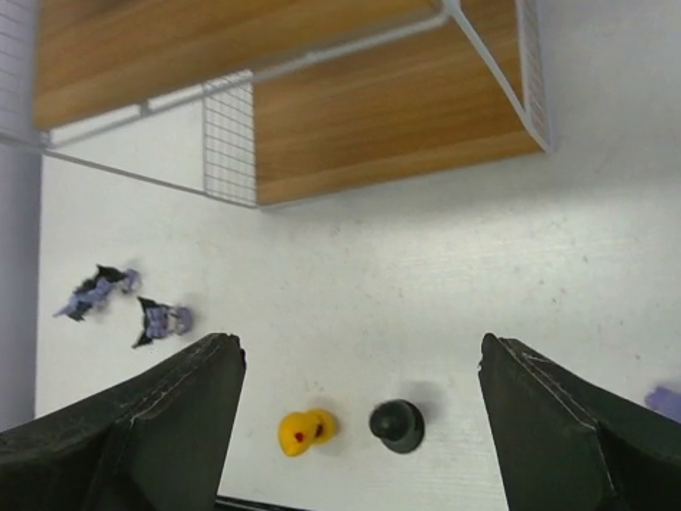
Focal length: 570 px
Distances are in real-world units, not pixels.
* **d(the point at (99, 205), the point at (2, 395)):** 30cm.
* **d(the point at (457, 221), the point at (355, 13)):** 26cm.
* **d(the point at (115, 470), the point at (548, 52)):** 47cm.
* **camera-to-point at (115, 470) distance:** 8cm.
